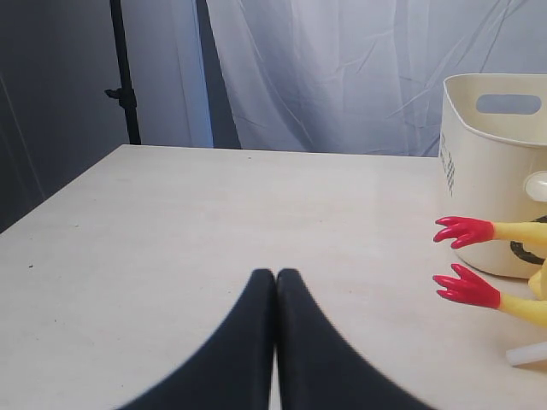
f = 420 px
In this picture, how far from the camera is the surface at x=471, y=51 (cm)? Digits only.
71.3
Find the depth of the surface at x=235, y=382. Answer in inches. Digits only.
2.6
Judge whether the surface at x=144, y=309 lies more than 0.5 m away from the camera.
no
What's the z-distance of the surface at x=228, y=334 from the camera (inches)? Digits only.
3.2
